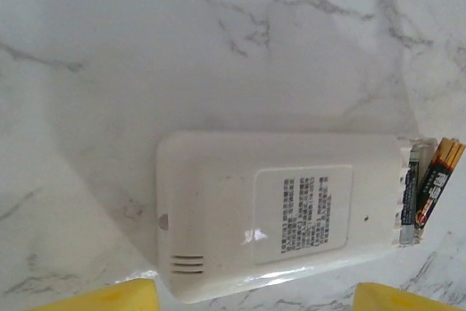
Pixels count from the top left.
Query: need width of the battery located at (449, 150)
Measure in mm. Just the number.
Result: 10
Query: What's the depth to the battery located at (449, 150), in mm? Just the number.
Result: 152
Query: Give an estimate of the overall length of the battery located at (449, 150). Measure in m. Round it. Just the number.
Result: 0.04
